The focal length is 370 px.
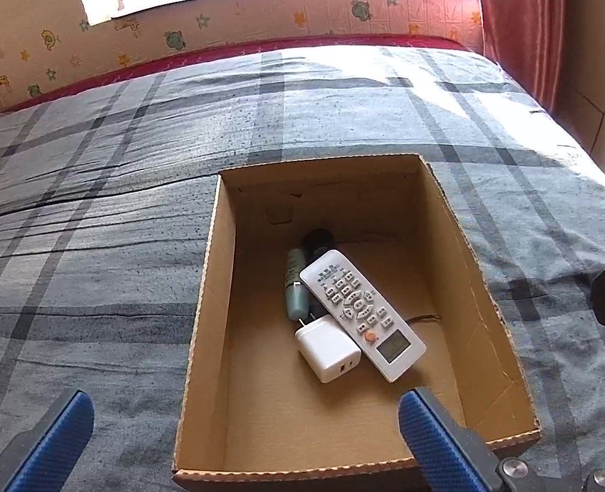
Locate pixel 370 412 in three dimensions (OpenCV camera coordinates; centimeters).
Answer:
(6.3, 14.1, 29.3)

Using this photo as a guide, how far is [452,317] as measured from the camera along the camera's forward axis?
12.61 inches

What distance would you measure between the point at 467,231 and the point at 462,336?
0.192 m

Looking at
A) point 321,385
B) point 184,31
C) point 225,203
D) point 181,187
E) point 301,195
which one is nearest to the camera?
point 321,385

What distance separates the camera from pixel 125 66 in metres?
1.233

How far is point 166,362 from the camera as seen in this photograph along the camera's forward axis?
335 mm

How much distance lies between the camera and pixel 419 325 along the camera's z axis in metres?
0.352

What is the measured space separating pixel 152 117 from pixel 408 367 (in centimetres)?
72.8

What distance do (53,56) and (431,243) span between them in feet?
5.215

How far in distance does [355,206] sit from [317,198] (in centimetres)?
4.4

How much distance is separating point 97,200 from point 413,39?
120.6cm

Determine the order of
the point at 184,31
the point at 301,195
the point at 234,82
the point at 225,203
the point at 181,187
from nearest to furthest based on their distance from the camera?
1. the point at 225,203
2. the point at 301,195
3. the point at 181,187
4. the point at 234,82
5. the point at 184,31

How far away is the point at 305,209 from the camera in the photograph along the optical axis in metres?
0.412

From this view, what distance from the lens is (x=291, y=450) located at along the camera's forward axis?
0.889 ft

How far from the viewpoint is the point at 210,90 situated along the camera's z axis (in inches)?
31.53

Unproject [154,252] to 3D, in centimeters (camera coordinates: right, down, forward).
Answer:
(-19.1, 0.7, 45.1)

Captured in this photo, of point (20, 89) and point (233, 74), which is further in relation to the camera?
point (20, 89)

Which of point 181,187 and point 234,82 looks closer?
point 181,187

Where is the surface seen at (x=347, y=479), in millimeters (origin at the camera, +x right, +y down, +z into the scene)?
(28, 121, 167)

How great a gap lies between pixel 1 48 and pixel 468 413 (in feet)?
6.271

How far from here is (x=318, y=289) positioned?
0.338 metres

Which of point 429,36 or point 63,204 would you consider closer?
point 63,204

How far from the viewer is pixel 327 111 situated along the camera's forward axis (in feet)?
2.269
